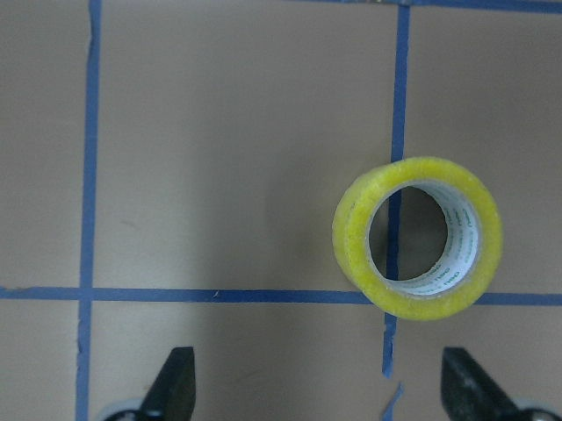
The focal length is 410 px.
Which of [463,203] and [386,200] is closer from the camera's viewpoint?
[463,203]

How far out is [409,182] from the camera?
0.271m

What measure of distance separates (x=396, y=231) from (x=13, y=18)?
316 millimetres

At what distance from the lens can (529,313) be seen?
32.1cm

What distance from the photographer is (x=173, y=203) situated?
29.9cm

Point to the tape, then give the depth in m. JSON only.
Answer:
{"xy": [353, 239], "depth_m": 0.264}

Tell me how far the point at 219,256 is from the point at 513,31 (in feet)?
0.891

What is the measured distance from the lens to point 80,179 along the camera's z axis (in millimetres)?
297

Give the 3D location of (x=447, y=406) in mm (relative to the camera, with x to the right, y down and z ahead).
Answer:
(49, 61, 126)

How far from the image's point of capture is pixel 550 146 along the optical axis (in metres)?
0.308

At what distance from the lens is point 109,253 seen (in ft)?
0.986

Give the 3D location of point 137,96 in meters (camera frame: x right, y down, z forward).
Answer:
(-0.107, -0.080, 0.291)

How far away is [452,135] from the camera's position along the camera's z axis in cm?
30.3

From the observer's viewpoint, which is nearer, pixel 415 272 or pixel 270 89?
pixel 270 89

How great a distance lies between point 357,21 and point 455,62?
0.253ft

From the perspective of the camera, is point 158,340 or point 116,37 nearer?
point 116,37

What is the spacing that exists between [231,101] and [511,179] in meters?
0.216

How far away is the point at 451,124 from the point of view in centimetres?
30.2
